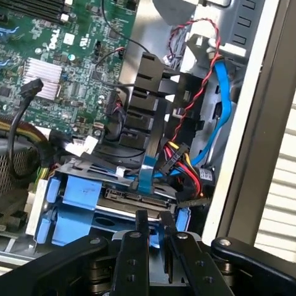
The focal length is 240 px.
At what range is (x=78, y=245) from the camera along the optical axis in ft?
0.315

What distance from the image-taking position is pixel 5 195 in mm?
247

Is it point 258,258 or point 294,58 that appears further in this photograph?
point 294,58

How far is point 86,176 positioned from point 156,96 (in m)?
0.118

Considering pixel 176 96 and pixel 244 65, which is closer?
pixel 244 65

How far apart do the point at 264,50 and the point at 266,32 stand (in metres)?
0.014

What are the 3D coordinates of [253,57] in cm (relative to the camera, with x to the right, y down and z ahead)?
(8.0, -6.9, 18.9)

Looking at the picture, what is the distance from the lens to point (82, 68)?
0.317 metres

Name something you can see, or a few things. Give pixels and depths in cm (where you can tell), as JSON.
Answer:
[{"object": "green motherboard", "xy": [79, 55], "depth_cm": 31.6}, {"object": "disk", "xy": [123, 198], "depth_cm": 19.6}, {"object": "light-blue flat cable", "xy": [224, 105]}]

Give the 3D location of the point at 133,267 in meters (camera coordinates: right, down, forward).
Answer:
(-0.005, 0.040, 0.080)

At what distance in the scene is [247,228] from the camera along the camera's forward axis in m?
0.191

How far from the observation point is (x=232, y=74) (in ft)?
0.711

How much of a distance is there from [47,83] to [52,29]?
7.4cm

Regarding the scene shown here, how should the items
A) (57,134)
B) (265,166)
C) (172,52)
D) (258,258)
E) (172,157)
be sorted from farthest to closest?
(172,52) > (57,134) > (265,166) > (172,157) > (258,258)

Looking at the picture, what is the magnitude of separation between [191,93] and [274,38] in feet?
0.280

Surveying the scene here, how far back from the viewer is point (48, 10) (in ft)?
0.995

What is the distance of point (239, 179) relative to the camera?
19.0cm

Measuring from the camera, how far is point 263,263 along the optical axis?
0.088m
